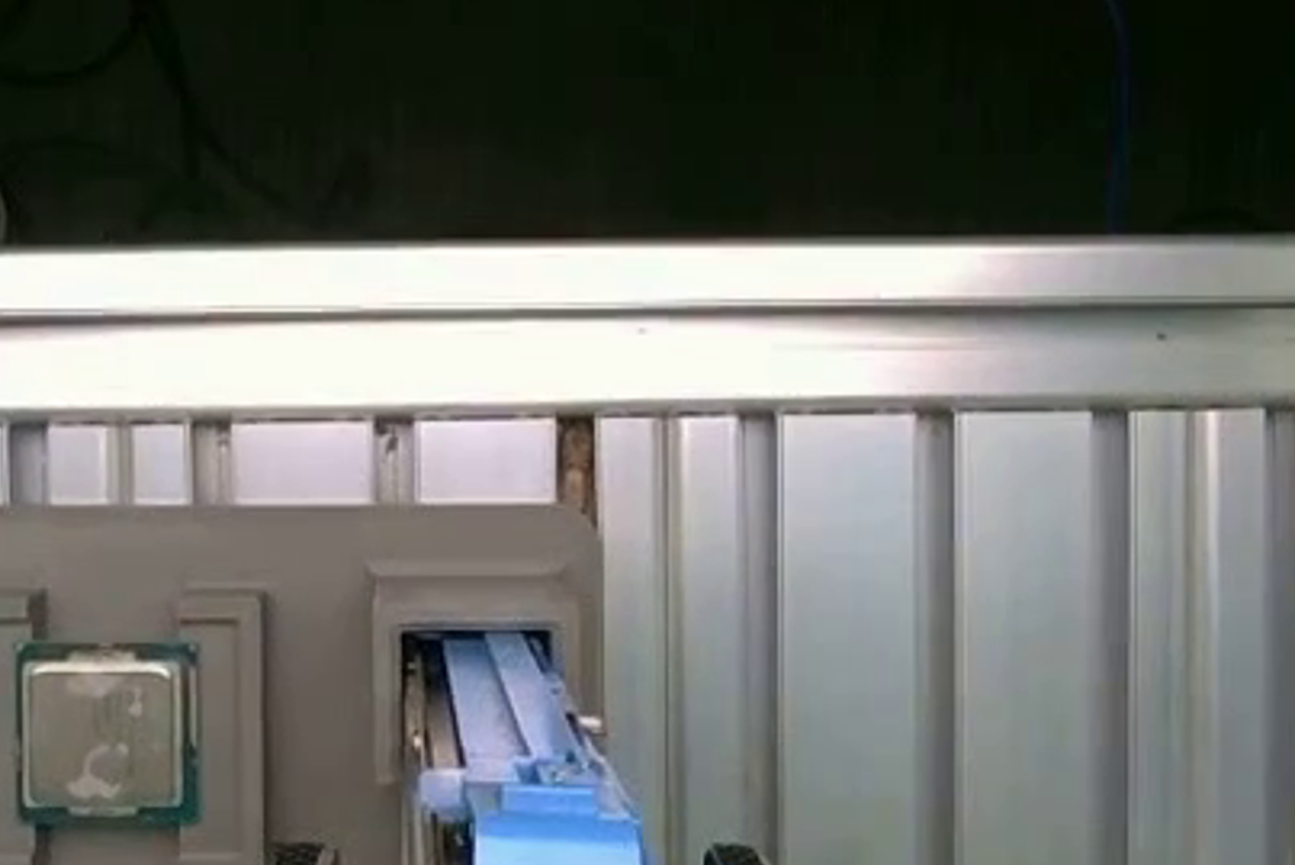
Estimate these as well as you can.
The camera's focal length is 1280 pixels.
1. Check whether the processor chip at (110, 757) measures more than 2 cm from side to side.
yes
